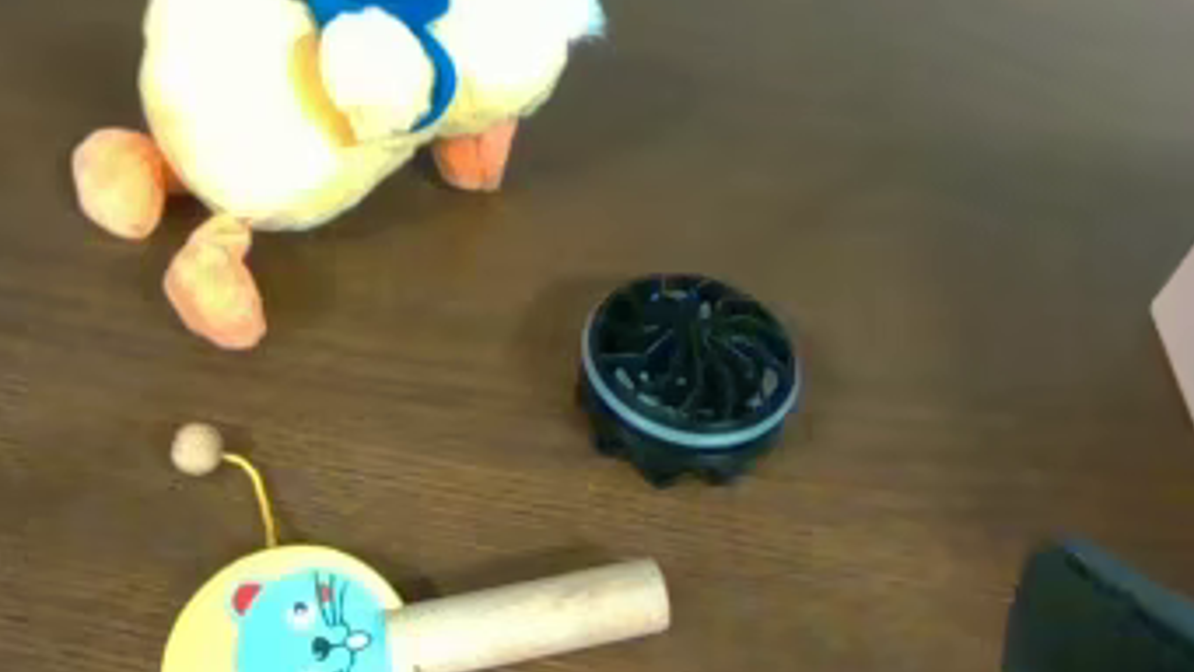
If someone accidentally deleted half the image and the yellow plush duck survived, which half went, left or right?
right
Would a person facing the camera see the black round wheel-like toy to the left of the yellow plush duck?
yes
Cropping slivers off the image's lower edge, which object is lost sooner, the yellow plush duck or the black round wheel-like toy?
the black round wheel-like toy
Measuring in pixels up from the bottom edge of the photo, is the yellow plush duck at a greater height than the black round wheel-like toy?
yes
